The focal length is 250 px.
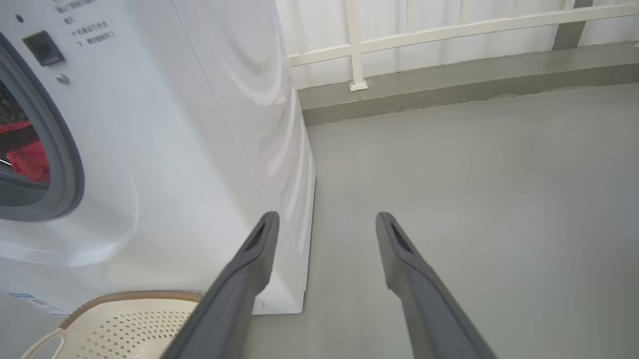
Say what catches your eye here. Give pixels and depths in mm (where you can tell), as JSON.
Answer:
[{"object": "clothes", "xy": [29, 159]}, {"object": "white railing", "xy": [354, 50], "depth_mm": 900}, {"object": "grey gasket", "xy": [67, 170], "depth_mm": 247}]

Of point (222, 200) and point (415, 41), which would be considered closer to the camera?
point (222, 200)

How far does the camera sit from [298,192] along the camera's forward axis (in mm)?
490

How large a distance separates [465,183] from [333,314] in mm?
432

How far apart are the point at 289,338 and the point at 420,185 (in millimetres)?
448

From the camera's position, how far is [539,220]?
1.545 feet

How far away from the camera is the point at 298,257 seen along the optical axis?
1.412 feet

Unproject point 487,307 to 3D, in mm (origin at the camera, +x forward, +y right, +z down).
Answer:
(382, 274, 208)

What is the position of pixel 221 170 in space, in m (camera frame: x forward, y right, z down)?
(0.226, -0.088, -0.007)

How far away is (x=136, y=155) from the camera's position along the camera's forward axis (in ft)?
0.698

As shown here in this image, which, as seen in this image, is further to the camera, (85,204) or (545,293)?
(545,293)

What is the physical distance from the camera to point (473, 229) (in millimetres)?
492

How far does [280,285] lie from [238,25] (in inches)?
13.72

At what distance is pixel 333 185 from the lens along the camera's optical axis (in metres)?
0.686

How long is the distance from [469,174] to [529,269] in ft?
0.849

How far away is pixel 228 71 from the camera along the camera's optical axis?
0.825ft

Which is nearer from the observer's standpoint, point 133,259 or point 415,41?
point 133,259

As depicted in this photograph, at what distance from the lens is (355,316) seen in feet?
1.364
